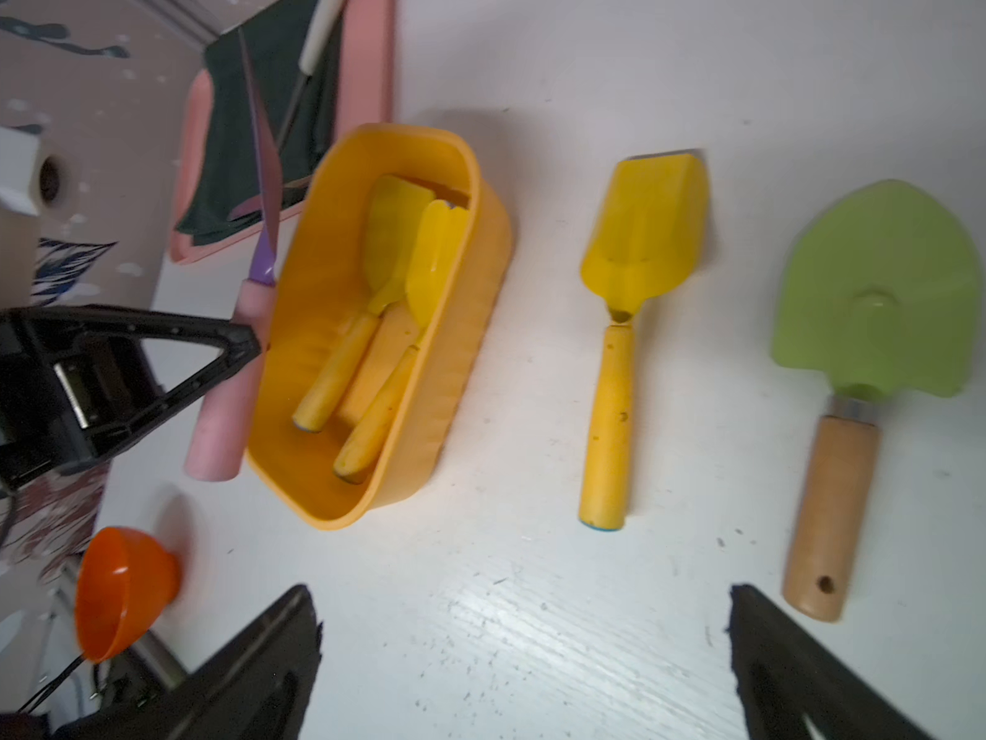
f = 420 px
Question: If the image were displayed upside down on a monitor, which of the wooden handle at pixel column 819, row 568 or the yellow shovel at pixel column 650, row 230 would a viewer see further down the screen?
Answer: The yellow shovel

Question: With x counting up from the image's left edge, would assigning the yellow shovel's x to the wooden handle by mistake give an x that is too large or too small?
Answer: Too small

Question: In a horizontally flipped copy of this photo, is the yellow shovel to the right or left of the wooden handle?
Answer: Right

